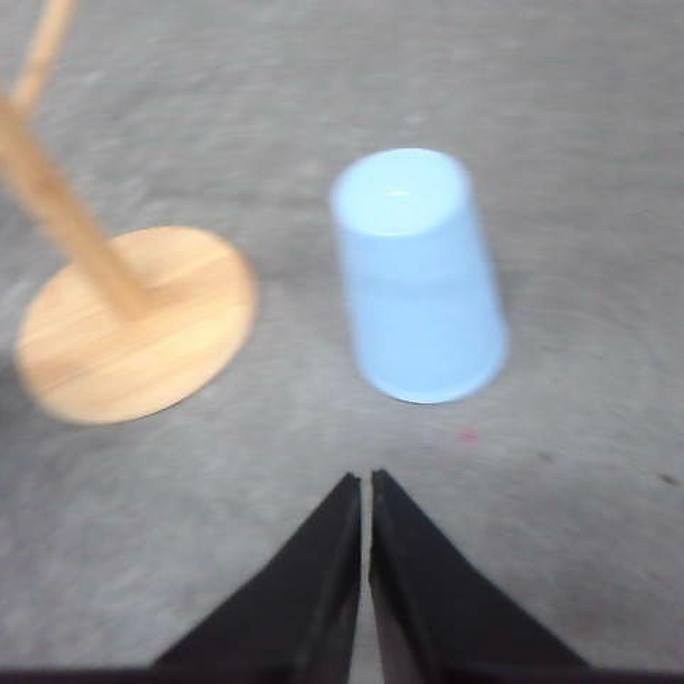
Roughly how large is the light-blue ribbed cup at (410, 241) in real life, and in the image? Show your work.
Actual size ≈ 12.6 cm
Edges: (392, 150), (443, 400)
Size in pixels = √((443 − 392)² + (400 − 150)²) = 255 px
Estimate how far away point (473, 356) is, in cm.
32.0
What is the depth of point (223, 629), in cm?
7.4
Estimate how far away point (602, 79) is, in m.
0.47
